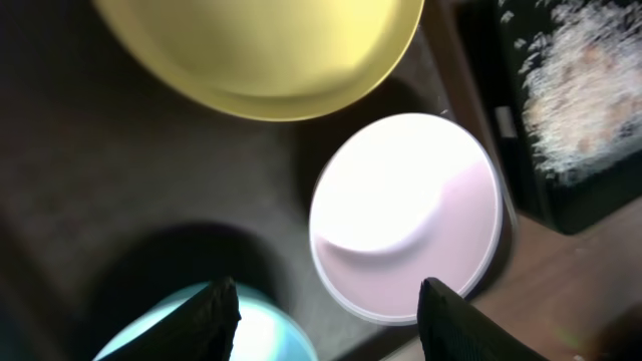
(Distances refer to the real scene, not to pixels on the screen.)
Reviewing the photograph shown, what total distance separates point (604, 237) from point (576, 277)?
47mm

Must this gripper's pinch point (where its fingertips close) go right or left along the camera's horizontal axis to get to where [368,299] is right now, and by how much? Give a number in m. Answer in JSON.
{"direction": "right", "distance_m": 0.028}

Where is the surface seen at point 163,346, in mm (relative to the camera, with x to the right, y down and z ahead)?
(-29, 30, 59)

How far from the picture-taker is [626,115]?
0.926 ft

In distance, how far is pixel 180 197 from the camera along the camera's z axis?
7.57 inches

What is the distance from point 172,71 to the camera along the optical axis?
6.86 inches

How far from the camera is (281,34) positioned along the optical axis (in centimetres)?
19.6

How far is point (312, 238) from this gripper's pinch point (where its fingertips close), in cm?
7.8

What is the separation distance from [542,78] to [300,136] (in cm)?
19.9

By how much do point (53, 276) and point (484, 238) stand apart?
0.25 metres

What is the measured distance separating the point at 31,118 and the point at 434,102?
0.790 feet

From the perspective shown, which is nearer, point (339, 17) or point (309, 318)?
point (339, 17)

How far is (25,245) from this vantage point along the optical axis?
0.17m

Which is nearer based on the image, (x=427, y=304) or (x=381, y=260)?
(x=427, y=304)

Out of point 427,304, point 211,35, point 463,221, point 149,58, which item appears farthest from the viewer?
point 463,221

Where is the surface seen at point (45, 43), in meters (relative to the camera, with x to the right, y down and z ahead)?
(-0.143, -0.071, 0.166)

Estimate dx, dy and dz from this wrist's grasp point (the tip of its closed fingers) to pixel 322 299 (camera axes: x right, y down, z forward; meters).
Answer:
(0.000, 0.048, 0.130)

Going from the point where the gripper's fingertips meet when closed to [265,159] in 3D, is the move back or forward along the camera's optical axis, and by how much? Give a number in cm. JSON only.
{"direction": "forward", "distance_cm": 10.8}

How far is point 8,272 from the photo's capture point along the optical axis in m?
0.17

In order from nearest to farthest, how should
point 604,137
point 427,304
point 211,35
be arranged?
point 427,304
point 211,35
point 604,137

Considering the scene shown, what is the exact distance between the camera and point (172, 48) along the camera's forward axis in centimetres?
18.1

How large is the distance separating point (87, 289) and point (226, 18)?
0.572 ft

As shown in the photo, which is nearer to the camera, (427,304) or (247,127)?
(427,304)

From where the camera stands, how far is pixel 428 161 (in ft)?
0.72

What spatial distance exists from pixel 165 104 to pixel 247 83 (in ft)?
0.16

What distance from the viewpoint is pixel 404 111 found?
226 millimetres

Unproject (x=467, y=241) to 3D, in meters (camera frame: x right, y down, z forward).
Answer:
(0.095, 0.040, 0.213)
